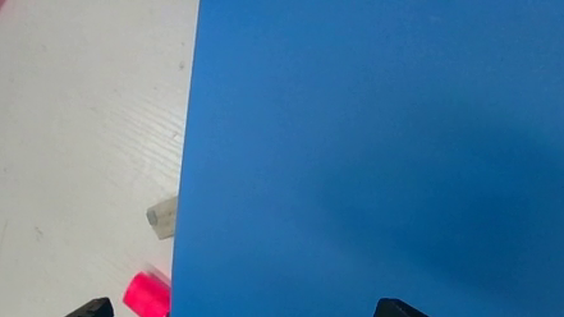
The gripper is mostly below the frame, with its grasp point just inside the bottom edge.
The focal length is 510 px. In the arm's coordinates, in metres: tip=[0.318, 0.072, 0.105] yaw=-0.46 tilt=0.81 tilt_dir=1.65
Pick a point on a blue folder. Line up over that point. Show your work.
Blue folder: at (409, 154)
Going straight down, the gripper lands at: (345, 250)
Gap right in the picture ≈ 0.027 m
Gap up in the picture ≈ 0.045 m
Picture right, in the arm's axes = (cos(yaw), sin(yaw)) = (cos(-0.46), sin(-0.46)) = (0.896, -0.444)
Picture up, in the arm's axes = (-sin(yaw), cos(yaw)) = (0.444, 0.896)
Move = gap right × picture right + gap up × picture up = 0.027 × (0.896, -0.444) + 0.045 × (0.444, 0.896) = (0.044, 0.028) m
Target = tip + move = (0.318, 0.072) + (0.044, 0.028) = (0.362, 0.100) m
Distance to move = √(0.044² + 0.028²) = 0.052 m
Lined up before moving (within 0.02 m)? 0.052 ≥ 0.02, so no
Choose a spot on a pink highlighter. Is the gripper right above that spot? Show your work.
Pink highlighter: at (143, 297)
Going straight down, the gripper lands at: (345, 250)
Gap right in the picture ≈ -0.127 m
Gap up in the picture ≈ -0.042 m
Picture right, in the arm's axes = (cos(yaw), sin(yaw)) = (cos(-0.46), sin(-0.46)) = (0.896, -0.444)
Picture up, in the arm's axes = (-sin(yaw), cos(yaw)) = (0.444, 0.896)
Move = gap right × picture right + gap up × picture up = -0.127 × (0.896, -0.444) + (-0.042) × (0.444, 0.896) = (-0.132, 0.019) m
Target = tip + move = (0.318, 0.072) + (-0.132, 0.019) = (0.186, 0.091) m
Distance to move = √((-0.132)² + 0.019²) = 0.133 m
Lined up (within 0.02 m)? 0.133 ≥ 0.02, so no
